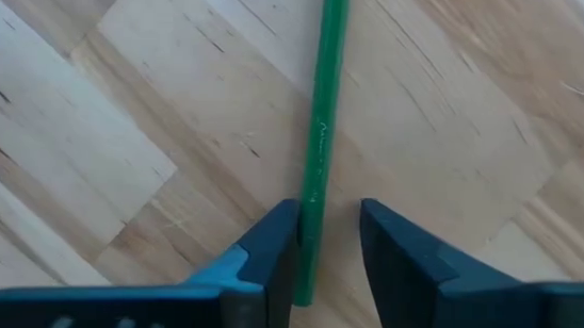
| the green stick near (322, 100) / the spot at pixel (143, 199) distance | 6.4 cm |
| viewer distance to the spot at pixel (130, 25) | 10.5 cm |
| Euclidean distance the spot at pixel (130, 25) to the spot at pixel (408, 121) | 9.1 cm |
